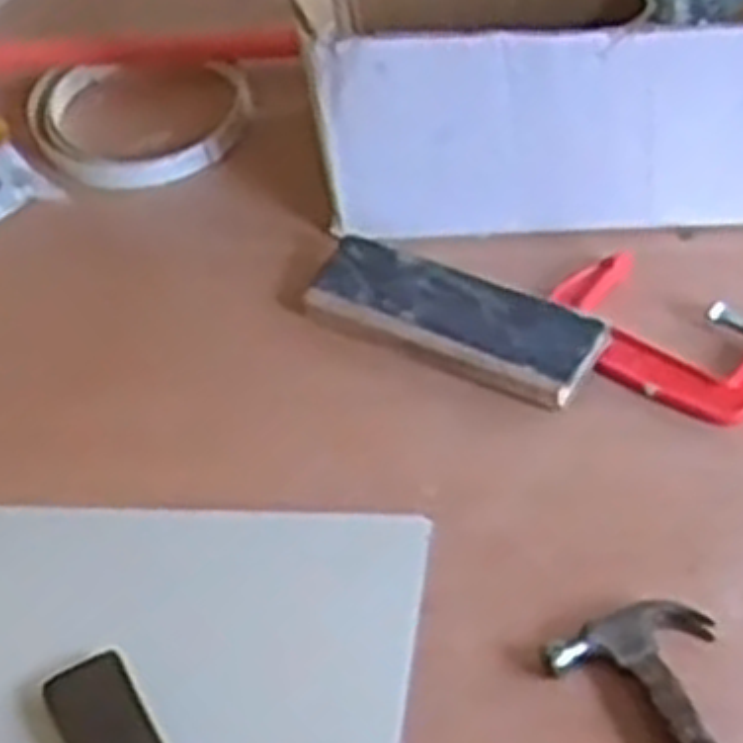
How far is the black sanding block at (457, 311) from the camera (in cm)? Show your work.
Edge pixels: (325, 263), (592, 369)
Physical size ≈ 20.0 cm
Apparent size = √((592 - 325)² + (369 - 263)²) = 287 px
Focal length ≈ 1460 px
Distance = focal length · physical size / apparent size = 1460 · 20.0 / 287 = 101.7 cm
